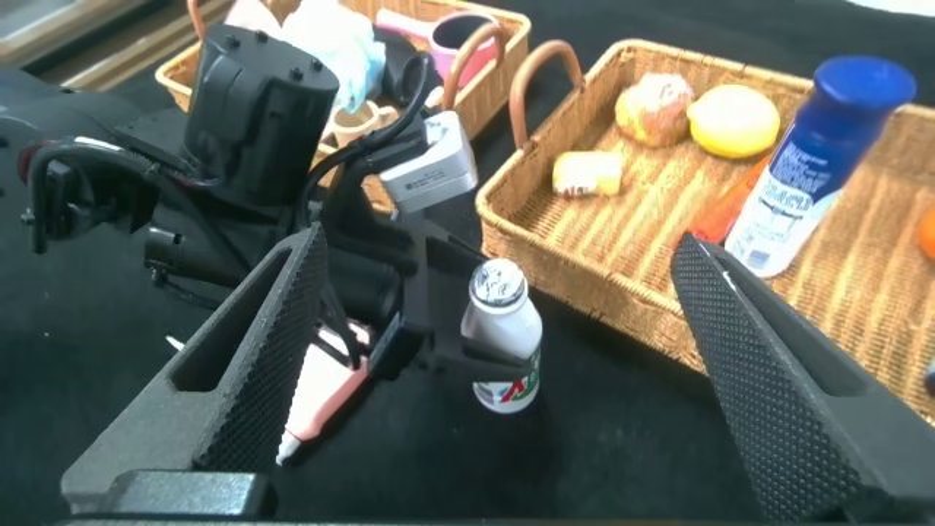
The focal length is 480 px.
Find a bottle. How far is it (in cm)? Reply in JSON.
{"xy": [865, 85], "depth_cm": 27.5}
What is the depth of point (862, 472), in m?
0.066
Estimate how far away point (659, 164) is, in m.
0.489
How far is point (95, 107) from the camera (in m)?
0.247
